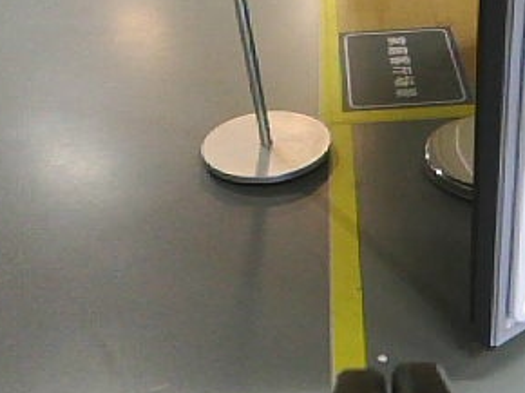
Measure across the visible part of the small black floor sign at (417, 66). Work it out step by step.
Real size ≈ 28.5 cm
Opposite edges: (344, 72), (459, 64)
Apparent size = sqrt((459 - 344)^2 + (72 - 64)^2) = 115 px
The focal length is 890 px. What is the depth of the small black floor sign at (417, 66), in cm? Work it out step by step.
Distance = focal length * real size / apparent size = 890 * 28.5 / 115 = 220.6 cm
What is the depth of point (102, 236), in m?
1.805
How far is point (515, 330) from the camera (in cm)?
141.5
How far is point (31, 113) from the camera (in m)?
2.059
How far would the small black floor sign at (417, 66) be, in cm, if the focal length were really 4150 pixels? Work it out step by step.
Distance = focal length * real size / apparent size = 4150 * 28.5 / 115 = 1028.5 cm
